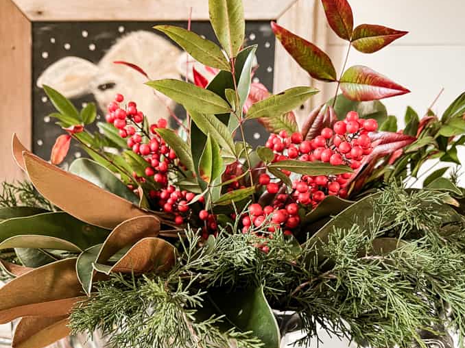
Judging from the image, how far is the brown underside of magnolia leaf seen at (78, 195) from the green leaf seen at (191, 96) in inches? Approx. 5.1 inches.
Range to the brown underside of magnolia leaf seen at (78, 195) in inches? Approx. 26.4 inches.
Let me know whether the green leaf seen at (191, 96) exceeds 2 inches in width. Nope.
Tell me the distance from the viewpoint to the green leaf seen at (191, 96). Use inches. Approx. 26.9 inches.
